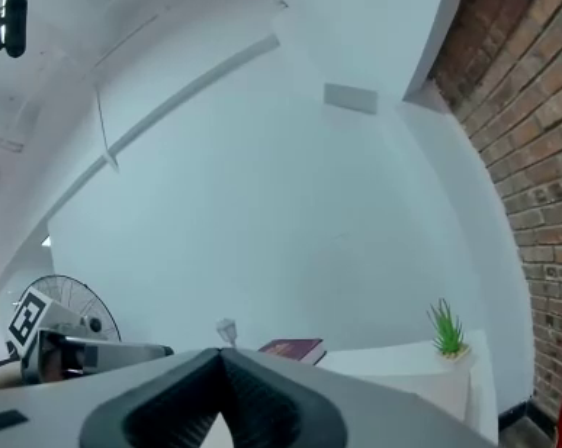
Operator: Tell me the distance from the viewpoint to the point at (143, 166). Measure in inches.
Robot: The camera is 41.8 inches from the point at (143, 166).
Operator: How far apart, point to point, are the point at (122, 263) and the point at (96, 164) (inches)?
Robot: Approximately 28.3 inches.
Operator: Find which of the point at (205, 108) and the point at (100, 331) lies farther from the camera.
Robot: My answer is the point at (205, 108).
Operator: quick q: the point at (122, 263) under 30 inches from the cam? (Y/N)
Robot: N.
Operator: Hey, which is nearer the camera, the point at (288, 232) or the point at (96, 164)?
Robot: Looks like the point at (288, 232).
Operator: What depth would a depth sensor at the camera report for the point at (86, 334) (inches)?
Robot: The camera is 6.8 inches from the point at (86, 334).
